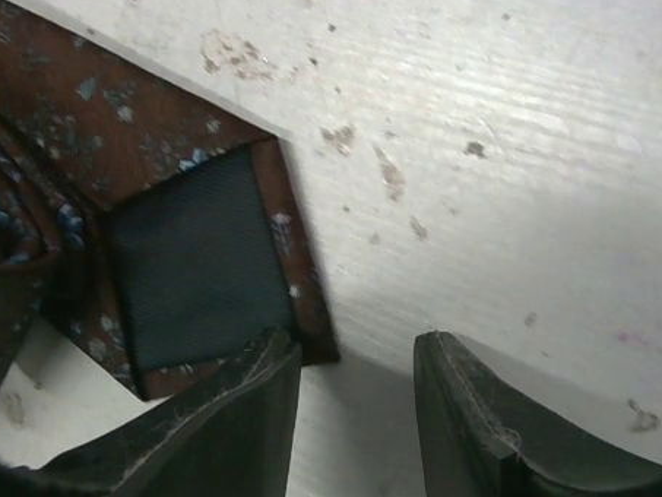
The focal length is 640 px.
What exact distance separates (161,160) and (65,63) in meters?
0.037

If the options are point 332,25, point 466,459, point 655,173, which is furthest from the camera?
point 332,25

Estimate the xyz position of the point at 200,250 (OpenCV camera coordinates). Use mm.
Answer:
(-33, 1, 165)

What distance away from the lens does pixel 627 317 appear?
135 mm

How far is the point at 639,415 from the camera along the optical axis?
0.135 metres

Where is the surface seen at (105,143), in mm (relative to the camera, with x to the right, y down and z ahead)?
(-58, -27, 169)

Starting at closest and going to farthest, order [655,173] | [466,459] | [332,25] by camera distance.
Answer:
1. [466,459]
2. [655,173]
3. [332,25]

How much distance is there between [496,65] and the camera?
0.467 feet

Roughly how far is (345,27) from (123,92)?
2.36 inches

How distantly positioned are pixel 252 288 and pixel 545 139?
7.9cm

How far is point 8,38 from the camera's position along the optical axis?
0.564 feet

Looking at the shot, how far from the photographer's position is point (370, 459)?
0.157 meters

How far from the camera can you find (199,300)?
166mm

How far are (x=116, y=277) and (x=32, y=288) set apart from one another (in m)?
0.022

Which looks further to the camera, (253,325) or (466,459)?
(253,325)

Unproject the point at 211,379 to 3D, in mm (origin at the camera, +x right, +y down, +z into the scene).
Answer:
(-20, 22, 108)

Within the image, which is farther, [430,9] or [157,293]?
[157,293]

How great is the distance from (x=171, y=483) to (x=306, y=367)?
98 millimetres

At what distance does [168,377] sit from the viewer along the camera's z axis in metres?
0.171

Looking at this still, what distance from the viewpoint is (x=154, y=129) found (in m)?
0.165

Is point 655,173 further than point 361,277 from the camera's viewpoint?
No

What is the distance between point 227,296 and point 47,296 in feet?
0.174

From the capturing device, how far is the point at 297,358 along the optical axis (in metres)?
0.153
